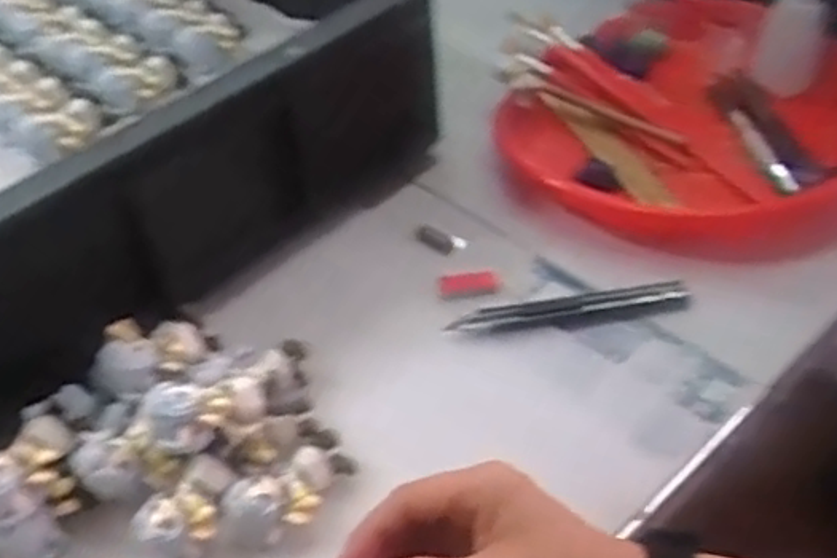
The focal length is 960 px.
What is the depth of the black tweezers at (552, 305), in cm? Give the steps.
Edges: (445, 327), (688, 290)
Real size parallel to the image plane ≈ 13.9 cm
Size in pixels = √((688 - 445)² + (327 - 290)²) = 246 px
Depth = focal length · real size / size in pixels = 960 · 13.9 / 246 = 54.2 cm
